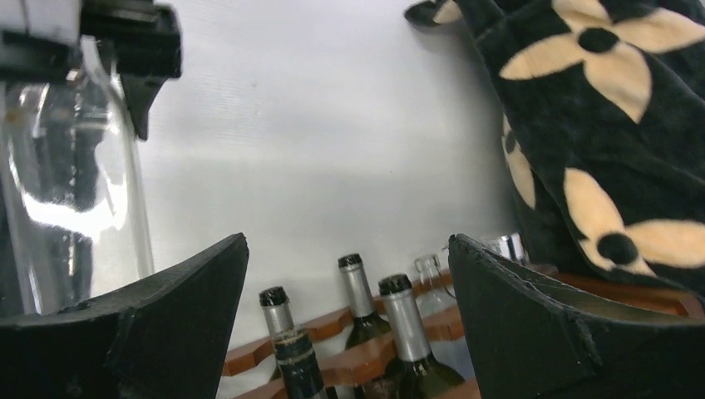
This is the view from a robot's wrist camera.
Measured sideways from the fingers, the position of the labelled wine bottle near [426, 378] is 2.6 in right.
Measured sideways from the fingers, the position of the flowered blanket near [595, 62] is 9.2 in right.
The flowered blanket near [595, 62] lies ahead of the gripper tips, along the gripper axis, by 9.2 in.
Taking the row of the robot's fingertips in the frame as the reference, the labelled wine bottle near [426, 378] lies below it.
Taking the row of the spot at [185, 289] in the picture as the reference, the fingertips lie above it.
